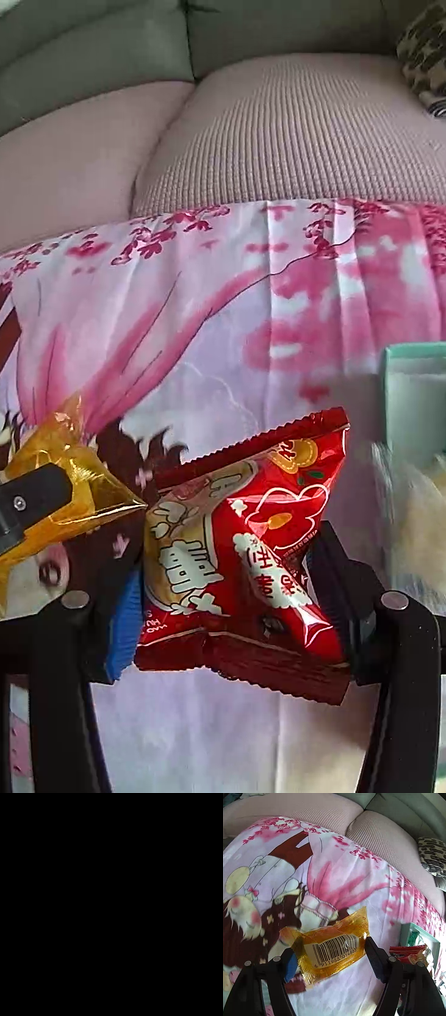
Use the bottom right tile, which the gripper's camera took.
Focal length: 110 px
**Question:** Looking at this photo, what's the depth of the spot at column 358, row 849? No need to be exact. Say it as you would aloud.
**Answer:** two hundred fifty-four millimetres

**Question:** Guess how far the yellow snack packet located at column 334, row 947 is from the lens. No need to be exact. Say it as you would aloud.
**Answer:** ninety-two millimetres

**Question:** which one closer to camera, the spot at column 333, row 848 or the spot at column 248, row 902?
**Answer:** the spot at column 248, row 902

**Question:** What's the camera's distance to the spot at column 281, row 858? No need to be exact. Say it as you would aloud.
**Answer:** one hundred seventy-six millimetres

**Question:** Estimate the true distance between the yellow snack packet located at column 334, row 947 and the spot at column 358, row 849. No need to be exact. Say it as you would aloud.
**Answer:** two hundred fifty-eight millimetres

